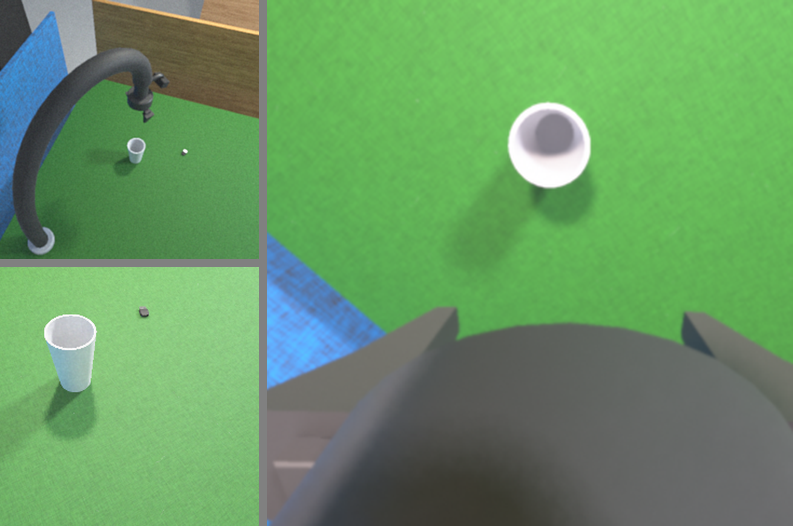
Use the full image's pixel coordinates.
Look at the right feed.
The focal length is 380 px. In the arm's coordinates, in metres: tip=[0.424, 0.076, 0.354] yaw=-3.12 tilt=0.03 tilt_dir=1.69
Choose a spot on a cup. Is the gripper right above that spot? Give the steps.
Cup: pixel (550, 145)
Spot straight below the gripper: (572, 161)
Gap right in the picture ≈ -0.026 m
Gap up in the picture ≈ 0.007 m
Picture right, in the arm's axes = (cos(yaw), sin(yaw)) = (cos(-3.12), sin(-3.12)) = (-1.000, -0.022)
Picture up, in the arm's axes = (-sin(yaw), cos(yaw)) = (0.022, -1.000)
Move = gap right × picture right + gap up × picture up = -0.026 × (-1.000, -0.022) + 0.007 × (0.022, -1.000) = (0.026, -0.006) m
New position = tip + move = (0.424, 0.076) + (0.026, -0.006) = (0.450, 0.070) m
Distance to move = √(0.026² + (-0.006)²) = 0.027 m
Lined up (within 0.02 m)? 0.027 ≥ 0.02, so no
